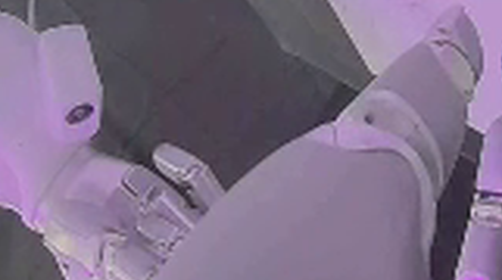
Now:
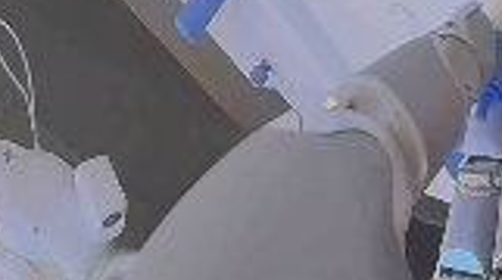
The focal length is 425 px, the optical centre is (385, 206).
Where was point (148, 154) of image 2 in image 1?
[151, 36]
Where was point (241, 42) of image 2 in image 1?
out of view
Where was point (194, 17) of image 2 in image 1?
out of view
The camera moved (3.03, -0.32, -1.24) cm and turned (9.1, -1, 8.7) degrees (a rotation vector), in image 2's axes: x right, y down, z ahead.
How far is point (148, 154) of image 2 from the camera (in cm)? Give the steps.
In image 1: (151, 36)
Lens distortion: too large to triangulate
Depth ≈ 116.9 cm
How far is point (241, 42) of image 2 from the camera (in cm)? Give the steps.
In image 1: out of view, so can't triangulate
Depth ≈ 30.0 cm
